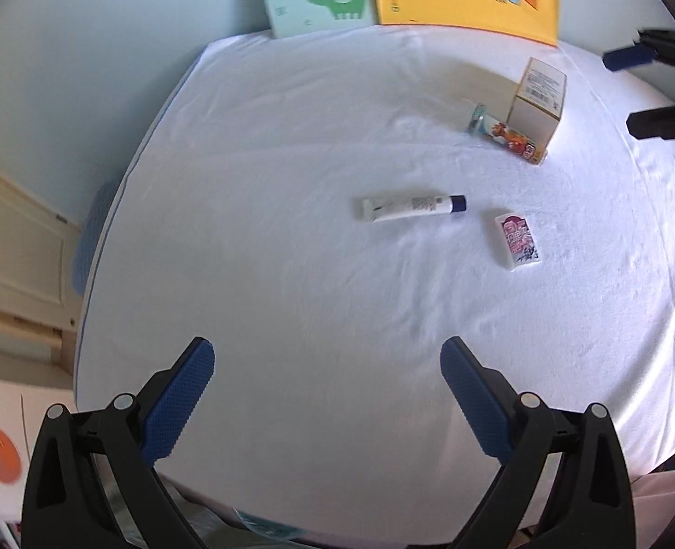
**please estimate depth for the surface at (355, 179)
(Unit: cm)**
24.0 centimeters

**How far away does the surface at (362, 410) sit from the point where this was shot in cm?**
17.6 centimeters

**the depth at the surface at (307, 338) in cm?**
20.1 centimeters

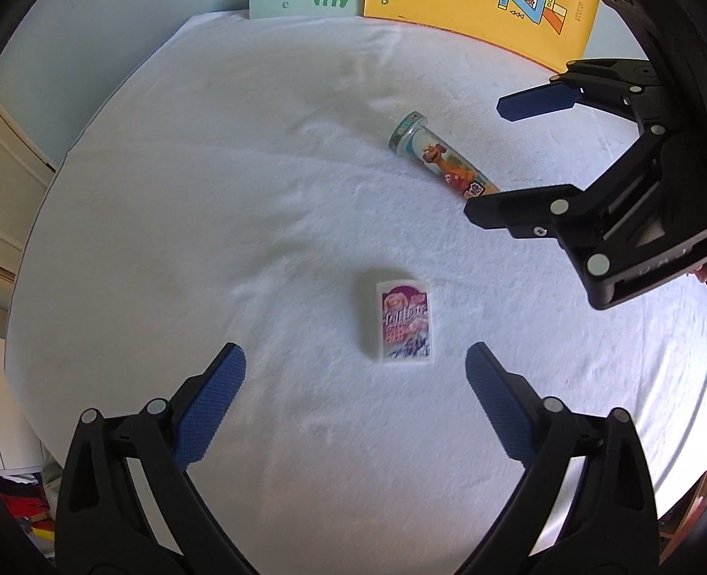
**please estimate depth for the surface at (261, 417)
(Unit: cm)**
14.3 centimeters

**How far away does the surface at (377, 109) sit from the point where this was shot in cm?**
18.3 centimeters

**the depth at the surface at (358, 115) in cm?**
18.1 centimeters

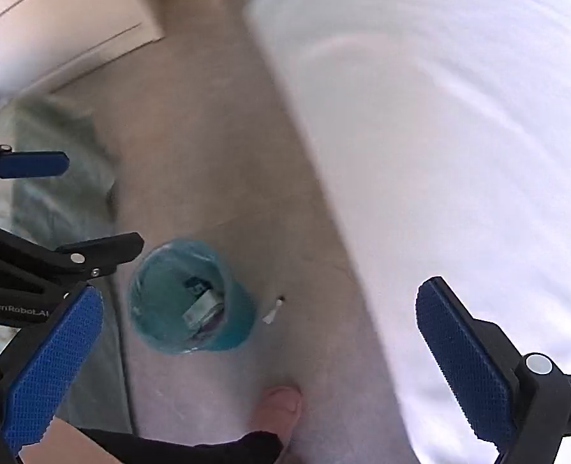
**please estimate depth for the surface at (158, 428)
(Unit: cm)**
89.4 centimeters

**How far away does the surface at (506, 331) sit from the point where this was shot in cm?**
19.3 centimeters

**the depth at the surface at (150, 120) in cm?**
128.8 centimeters

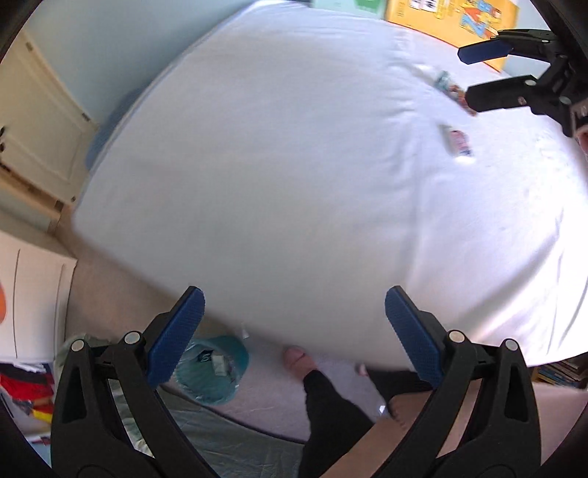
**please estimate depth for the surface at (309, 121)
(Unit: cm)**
22.1 centimeters

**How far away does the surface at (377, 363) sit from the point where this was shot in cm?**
17.2 centimeters

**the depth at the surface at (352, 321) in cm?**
17.9 centimeters

